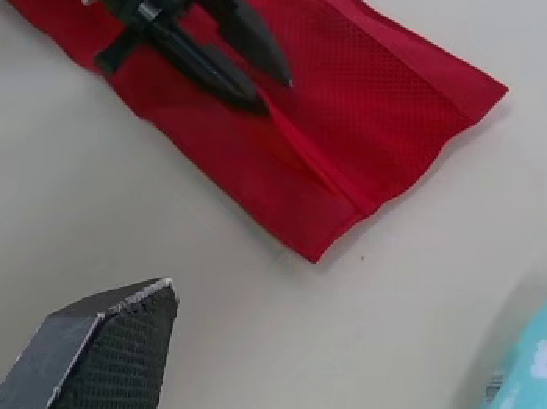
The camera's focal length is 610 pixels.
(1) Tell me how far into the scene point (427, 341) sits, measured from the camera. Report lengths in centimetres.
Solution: 27.9 cm
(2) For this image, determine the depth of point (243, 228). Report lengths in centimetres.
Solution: 30.6 cm
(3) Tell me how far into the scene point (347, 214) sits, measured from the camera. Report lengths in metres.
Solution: 0.307 m
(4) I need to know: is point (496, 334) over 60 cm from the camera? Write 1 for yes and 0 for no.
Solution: 0
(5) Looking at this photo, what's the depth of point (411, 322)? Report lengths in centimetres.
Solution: 28.4 cm
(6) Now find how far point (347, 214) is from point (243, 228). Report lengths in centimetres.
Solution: 5.3 cm
